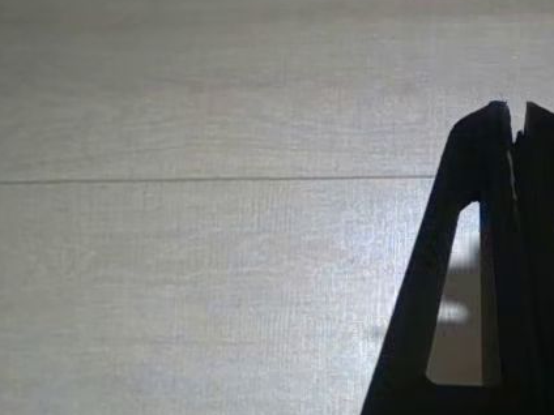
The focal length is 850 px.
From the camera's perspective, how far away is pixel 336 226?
2.098ft

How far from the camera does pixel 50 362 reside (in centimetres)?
67.4

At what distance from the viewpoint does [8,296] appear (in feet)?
2.25

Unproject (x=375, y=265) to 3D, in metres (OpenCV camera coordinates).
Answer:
(0.074, 0.042, 0.630)

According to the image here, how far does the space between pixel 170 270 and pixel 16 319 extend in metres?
0.12

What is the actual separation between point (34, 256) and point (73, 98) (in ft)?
0.41

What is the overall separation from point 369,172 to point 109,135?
0.661 feet

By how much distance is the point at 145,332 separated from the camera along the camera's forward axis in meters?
0.66

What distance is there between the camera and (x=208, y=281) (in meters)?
0.66

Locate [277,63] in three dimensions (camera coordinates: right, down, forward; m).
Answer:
(0.002, -0.111, 0.665)

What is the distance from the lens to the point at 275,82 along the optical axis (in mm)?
663

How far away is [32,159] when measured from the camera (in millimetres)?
696

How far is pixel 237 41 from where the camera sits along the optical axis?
0.67 m

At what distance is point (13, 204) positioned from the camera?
0.69 m

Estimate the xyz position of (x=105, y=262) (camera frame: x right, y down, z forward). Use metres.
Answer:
(-0.124, 0.040, 0.673)
